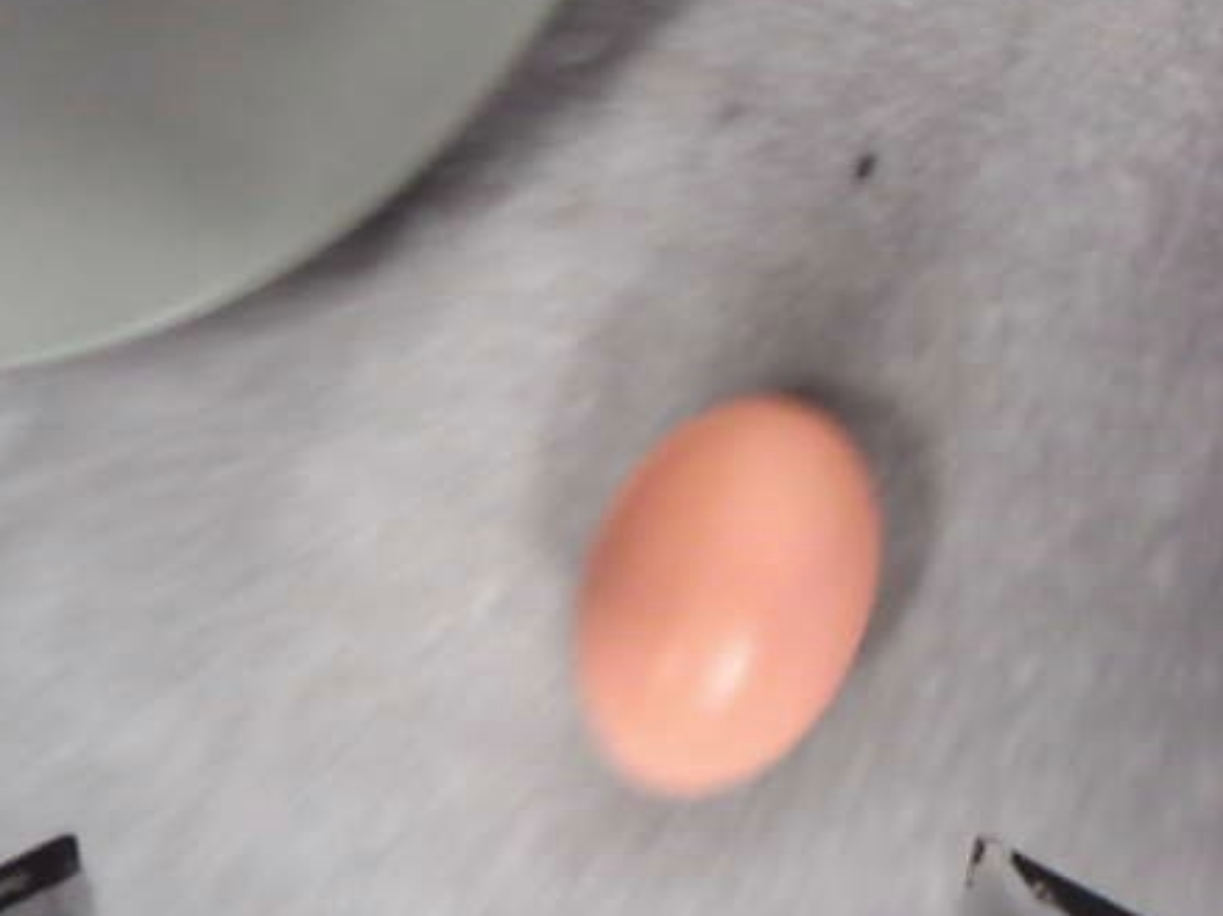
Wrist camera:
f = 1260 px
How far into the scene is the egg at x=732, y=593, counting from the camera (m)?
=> Somewhere near 0.177m.
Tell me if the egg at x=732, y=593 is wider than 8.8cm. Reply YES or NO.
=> NO.
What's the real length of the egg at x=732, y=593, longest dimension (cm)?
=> I'd put the egg at x=732, y=593 at 6.2cm.
